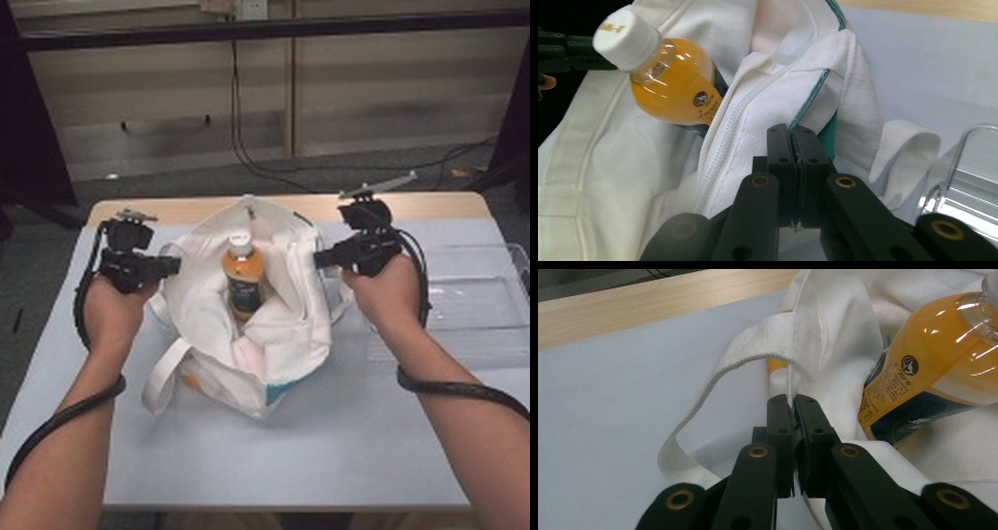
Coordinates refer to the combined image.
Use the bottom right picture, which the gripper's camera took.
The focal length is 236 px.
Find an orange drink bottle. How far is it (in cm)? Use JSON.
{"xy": [939, 361], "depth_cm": 11.2}
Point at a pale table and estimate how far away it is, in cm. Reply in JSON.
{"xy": [603, 404], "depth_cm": 21.5}
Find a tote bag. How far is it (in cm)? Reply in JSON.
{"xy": [841, 338], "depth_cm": 16.5}
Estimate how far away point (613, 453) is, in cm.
19.7
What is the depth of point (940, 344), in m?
0.11
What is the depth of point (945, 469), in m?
0.18
